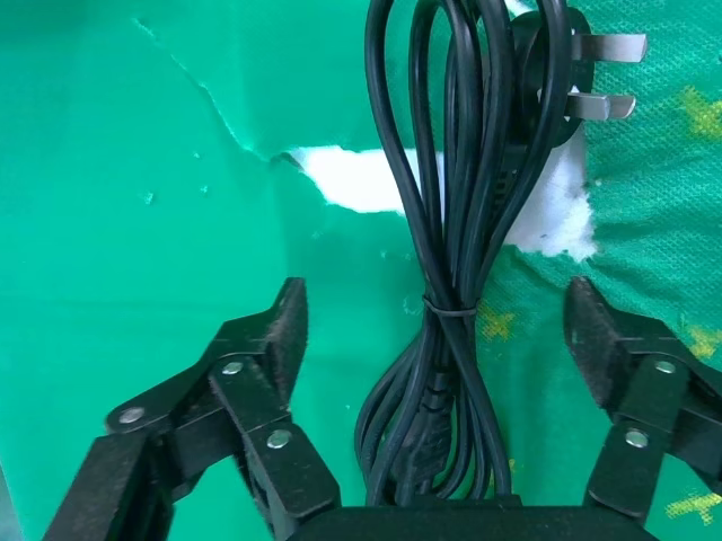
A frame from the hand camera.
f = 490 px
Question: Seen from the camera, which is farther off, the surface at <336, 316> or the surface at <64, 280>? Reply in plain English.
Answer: I'd go with the surface at <64, 280>.

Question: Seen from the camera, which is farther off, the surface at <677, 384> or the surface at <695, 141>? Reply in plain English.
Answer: I'd go with the surface at <695, 141>.

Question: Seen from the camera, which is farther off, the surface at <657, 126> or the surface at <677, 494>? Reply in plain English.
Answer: I'd go with the surface at <677, 494>.

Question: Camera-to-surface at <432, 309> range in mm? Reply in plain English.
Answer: About 156 mm from the camera.

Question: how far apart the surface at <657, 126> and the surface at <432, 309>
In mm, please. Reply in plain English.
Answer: The distance is about 90 mm.

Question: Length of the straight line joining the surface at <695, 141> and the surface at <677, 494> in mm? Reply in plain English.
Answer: Roughly 128 mm.

